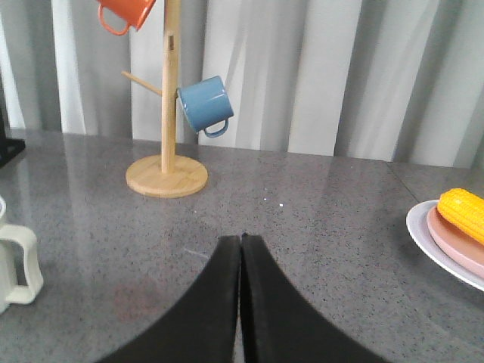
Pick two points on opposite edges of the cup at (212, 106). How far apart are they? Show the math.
Physical size ≈ 7.0 cm
Edges: (185, 116), (229, 101)
Apparent size = √((229 − 185)² + (116 − 101)²) = 46 px
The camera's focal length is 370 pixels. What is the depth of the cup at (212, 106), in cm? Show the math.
Distance from the camera = focal length × physical size / apparent size = 370 × 7.0 / 46 = 56.3 cm
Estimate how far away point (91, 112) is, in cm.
74.0
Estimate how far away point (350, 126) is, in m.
0.766
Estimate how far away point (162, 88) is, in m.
0.557
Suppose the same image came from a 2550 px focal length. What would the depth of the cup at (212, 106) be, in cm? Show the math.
Distance from the camera = focal length × physical size / apparent size = 2550 × 7.0 / 46 = 388.0 cm
